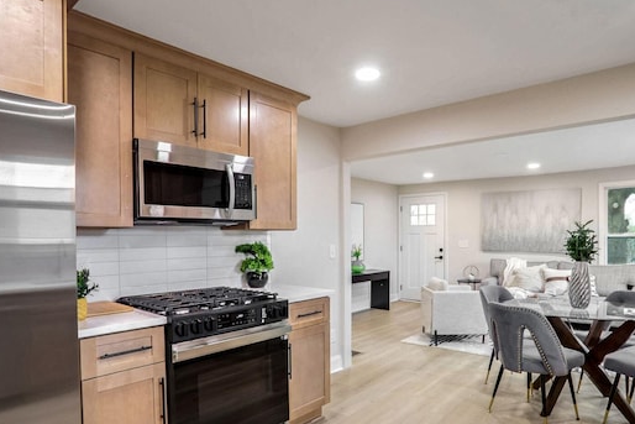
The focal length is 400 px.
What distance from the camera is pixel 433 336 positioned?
16.4 ft

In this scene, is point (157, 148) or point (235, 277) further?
point (235, 277)

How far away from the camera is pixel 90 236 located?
2.34m

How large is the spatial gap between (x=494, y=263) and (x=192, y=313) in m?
6.33

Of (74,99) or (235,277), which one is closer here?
(74,99)

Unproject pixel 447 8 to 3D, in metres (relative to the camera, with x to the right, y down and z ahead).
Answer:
(0.62, -0.97, 1.98)

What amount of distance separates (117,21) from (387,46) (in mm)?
1446

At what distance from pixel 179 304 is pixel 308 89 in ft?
6.03

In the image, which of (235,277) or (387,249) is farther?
(387,249)

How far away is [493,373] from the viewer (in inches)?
148

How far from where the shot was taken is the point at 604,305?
3187 millimetres

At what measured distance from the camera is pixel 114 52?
219cm

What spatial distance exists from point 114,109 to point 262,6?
0.94 metres

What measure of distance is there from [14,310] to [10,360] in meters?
0.17

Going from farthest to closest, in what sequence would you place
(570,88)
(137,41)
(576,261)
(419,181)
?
(419,181) > (576,261) > (570,88) > (137,41)

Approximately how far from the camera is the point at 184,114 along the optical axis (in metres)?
2.46

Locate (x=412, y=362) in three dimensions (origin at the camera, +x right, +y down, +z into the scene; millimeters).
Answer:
(988, 1581, 4123)

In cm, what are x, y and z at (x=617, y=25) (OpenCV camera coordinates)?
(155, -96, 212)

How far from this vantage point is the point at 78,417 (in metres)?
1.57

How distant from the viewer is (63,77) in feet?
5.63

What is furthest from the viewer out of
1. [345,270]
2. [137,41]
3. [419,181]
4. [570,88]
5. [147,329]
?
[419,181]

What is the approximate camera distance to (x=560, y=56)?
2.48 meters

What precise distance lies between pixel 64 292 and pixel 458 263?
23.6 feet
